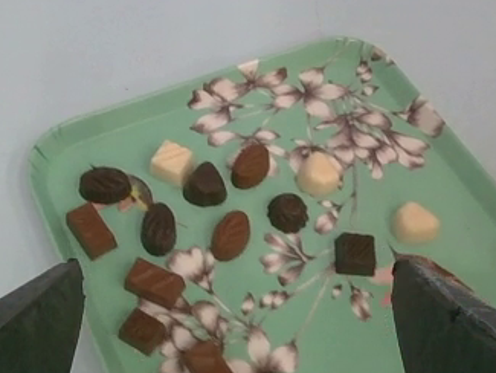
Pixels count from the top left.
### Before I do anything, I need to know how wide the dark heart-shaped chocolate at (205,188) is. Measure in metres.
Roughly 0.029 m.

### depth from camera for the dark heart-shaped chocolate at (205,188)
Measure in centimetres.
About 41.2 cm.

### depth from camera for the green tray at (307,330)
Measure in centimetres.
Maybe 38.2 cm.

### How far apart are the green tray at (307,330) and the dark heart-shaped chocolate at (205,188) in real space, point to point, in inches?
Straight line: 4.6 in.

